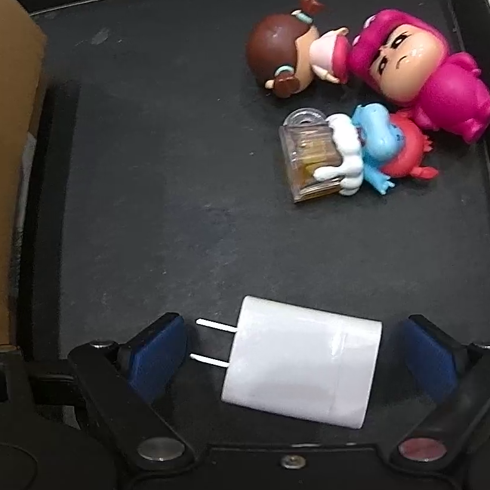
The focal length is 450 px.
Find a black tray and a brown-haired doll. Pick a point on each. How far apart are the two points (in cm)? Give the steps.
Black tray: pixel (159, 199), depth ≈ 17.0 cm
Brown-haired doll: pixel (287, 50), depth ≈ 16.4 cm
Difference across the image ≈ 7.7 cm
Depth difference = 17.0 - 16.4 = 0.6 cm
Total distance = √(difference across the image² + depth difference²) = √(7.7² + 0.6²) = 7.7 cm
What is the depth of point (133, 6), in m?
0.206
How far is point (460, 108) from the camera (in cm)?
15.3
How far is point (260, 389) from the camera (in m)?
0.132
